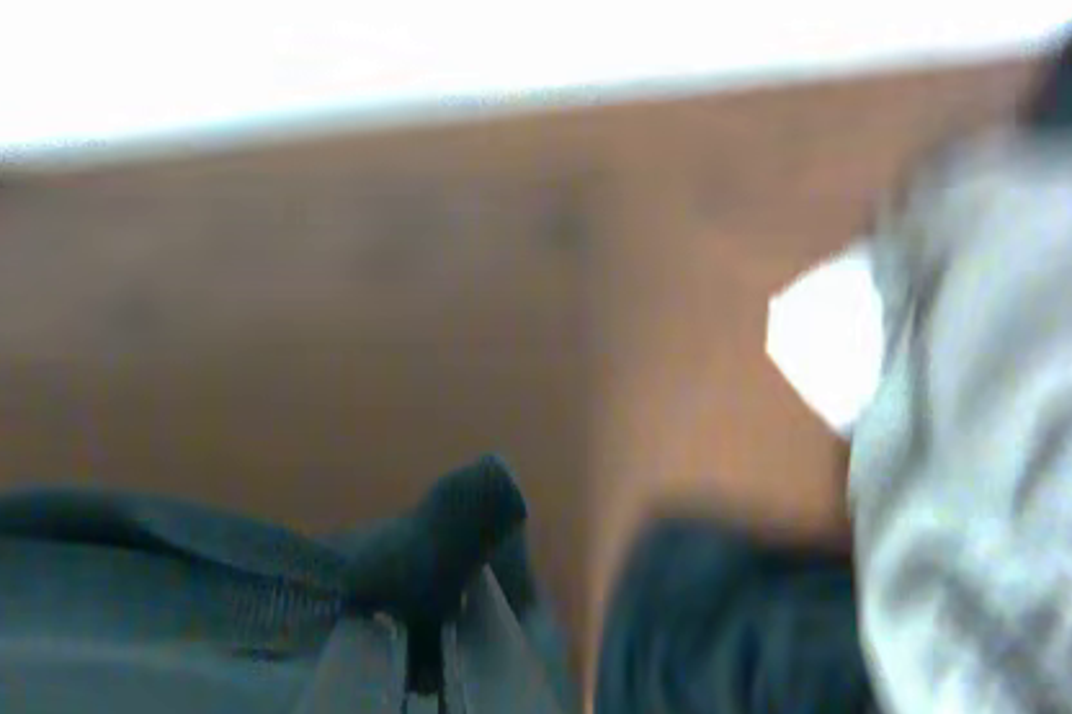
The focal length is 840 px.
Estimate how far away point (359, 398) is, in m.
0.391
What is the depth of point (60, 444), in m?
0.408
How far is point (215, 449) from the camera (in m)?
0.395
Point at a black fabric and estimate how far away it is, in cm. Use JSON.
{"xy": [733, 699], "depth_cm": 31.9}
